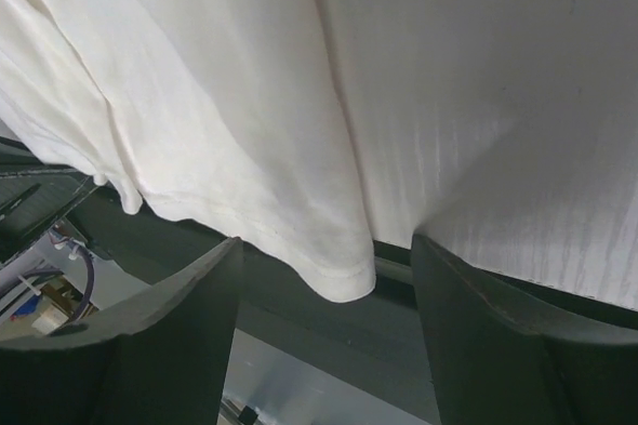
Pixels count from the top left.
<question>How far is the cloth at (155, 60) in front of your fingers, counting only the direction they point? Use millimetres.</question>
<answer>Looks like 47 mm.</answer>
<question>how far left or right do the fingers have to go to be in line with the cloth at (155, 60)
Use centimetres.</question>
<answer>My estimate is 6 cm left.</answer>
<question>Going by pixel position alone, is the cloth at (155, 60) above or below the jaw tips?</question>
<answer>The cloth at (155, 60) appears above the jaw tips in the 2D image.</answer>
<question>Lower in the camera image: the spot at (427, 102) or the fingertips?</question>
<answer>The fingertips are lower in the camera image.</answer>
